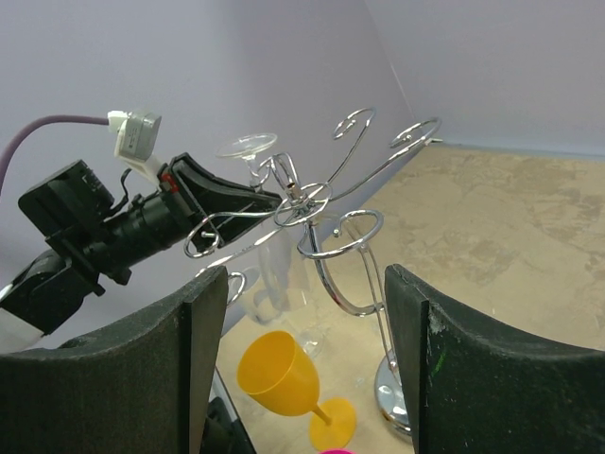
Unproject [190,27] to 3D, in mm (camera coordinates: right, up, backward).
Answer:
(-211, 364, -656)

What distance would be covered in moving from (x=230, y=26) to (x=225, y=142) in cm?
21.3

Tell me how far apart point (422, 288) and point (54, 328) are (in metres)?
0.41

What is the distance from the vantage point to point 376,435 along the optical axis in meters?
0.47

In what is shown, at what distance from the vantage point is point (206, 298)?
11.7 centimetres

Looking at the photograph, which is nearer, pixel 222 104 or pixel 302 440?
pixel 302 440

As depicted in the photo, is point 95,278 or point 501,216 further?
point 501,216

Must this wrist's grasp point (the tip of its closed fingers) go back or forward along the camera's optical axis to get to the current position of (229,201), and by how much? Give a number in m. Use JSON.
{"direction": "forward", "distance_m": 0.240}

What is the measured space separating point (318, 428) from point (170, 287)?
416mm

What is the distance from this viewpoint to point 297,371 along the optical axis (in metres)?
0.41

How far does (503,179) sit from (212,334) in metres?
0.70

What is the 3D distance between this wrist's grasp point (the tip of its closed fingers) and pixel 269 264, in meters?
0.15

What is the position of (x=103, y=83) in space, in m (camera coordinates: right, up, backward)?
(-0.345, 0.250, -0.618)

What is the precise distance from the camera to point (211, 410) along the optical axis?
63.9 centimetres

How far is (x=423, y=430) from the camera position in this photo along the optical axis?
100 millimetres

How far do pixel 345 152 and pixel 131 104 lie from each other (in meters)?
0.45

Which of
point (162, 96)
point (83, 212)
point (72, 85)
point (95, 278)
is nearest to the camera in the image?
point (83, 212)

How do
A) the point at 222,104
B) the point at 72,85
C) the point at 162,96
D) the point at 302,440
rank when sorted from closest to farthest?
the point at 302,440 < the point at 72,85 < the point at 162,96 < the point at 222,104

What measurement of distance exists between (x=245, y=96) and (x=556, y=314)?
24.92 inches

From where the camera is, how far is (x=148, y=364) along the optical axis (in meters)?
0.08

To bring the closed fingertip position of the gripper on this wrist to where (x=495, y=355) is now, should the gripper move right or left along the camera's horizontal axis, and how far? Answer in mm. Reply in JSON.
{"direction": "right", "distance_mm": 32}

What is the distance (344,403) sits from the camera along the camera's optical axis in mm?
521

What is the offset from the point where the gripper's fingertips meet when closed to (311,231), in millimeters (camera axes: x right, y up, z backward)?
(3, 17, -162)

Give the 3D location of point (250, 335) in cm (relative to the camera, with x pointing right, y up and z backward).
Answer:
(-11.9, -20.9, -75.2)

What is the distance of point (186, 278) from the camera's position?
76.9 centimetres

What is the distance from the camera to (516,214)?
0.61 metres
